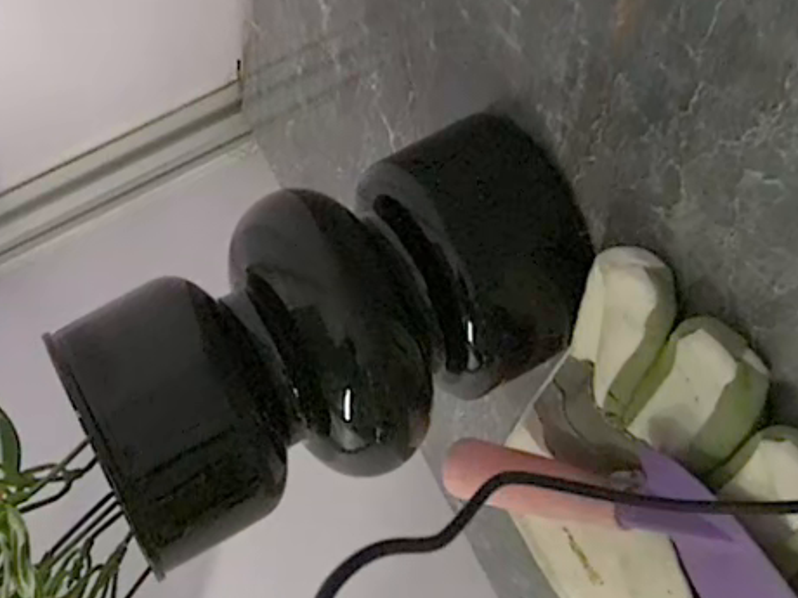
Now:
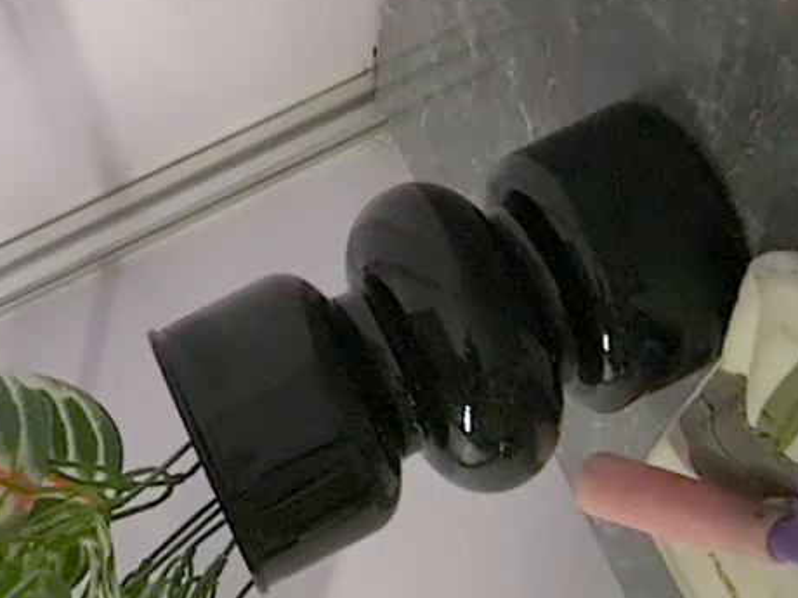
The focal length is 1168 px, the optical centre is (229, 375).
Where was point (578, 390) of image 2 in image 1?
[445, 380]
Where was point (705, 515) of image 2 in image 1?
[559, 492]
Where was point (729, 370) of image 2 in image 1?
[578, 356]
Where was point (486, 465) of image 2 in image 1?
[364, 450]
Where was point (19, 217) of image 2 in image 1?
out of view
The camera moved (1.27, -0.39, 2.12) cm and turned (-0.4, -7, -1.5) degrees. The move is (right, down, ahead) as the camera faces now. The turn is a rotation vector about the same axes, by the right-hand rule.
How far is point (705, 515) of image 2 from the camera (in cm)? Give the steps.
Same point in image 1: (559, 492)
Lens distortion: small, but non-square pixels can throw off triangulation
Depth by eye ≈ 41.7 cm
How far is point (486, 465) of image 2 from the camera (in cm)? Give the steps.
Same point in image 1: (364, 450)
Lens distortion: small
With the camera's turn undone = (364, 450) rotated by (0.4, 7, 1.5) degrees = (509, 449)
Disparity in x = 509 − 486 = 23 px
Pixels from centre = 509 − 229 = 280 px
Depth = (focal length × move right − pixels from centre × move ahead) ÷ disparity = (1168 × 1.27 − 280 × 2.12) ÷ 23 = (1483.36 − 593.6) ÷ 23 = 889.76 ÷ 23 = 38.7 cm
